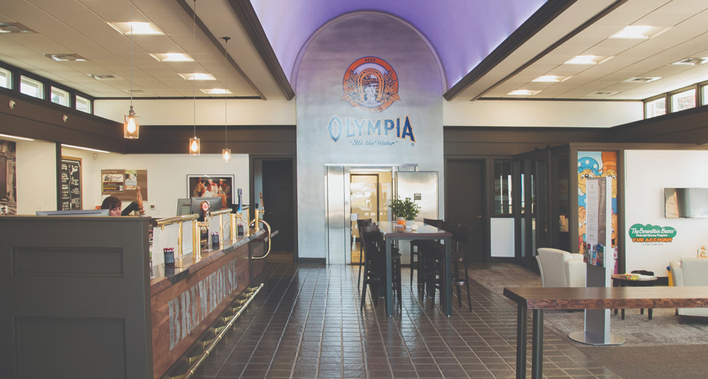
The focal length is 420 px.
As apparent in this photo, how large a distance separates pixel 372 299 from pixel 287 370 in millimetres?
2464

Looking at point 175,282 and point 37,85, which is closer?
point 175,282

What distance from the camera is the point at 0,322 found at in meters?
2.83

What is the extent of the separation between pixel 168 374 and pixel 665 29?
648cm

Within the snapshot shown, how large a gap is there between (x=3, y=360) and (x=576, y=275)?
538 centimetres

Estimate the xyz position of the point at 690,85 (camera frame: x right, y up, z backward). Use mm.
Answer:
(6445, 1986, -8133)

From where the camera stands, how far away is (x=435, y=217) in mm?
8828

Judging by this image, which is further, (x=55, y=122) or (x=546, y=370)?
(x=55, y=122)

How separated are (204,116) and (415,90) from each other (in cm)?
454

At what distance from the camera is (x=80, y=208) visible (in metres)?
8.23

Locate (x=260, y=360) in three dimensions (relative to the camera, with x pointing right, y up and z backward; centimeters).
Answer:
(-85, -154, -383)

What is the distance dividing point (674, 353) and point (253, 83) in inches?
276

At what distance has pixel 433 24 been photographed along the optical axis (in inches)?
326

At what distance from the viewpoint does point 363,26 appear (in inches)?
356

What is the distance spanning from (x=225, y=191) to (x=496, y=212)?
5843mm

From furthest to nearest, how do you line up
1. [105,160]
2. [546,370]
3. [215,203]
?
[105,160]
[215,203]
[546,370]

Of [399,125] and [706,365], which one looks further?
[399,125]

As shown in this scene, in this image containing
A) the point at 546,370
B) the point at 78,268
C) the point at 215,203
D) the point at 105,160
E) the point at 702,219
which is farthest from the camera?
the point at 105,160

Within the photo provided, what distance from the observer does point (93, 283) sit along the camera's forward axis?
2779 mm

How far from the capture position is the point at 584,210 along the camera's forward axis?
714 cm

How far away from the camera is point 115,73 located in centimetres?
717

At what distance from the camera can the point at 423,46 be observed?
9062mm

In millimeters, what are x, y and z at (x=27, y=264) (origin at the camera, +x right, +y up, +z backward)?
(-2181, -503, -2836)
